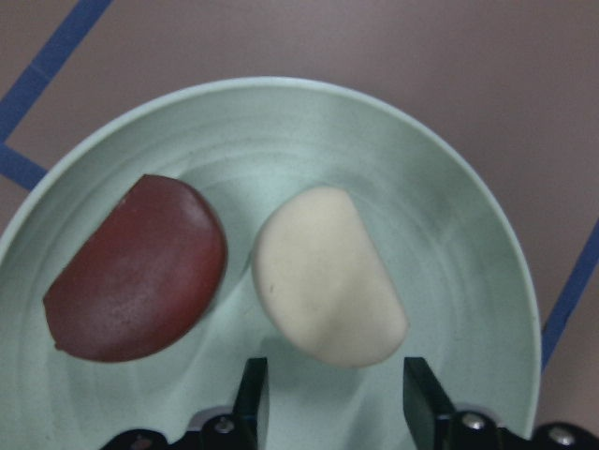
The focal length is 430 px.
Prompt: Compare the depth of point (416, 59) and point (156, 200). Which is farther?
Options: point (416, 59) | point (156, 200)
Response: point (416, 59)

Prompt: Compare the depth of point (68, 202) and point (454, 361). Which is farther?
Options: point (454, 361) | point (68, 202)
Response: point (454, 361)

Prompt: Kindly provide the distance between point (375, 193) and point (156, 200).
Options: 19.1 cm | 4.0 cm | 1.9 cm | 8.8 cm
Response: 8.8 cm

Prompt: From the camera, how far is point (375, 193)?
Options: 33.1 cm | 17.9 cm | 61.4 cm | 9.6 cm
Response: 17.9 cm

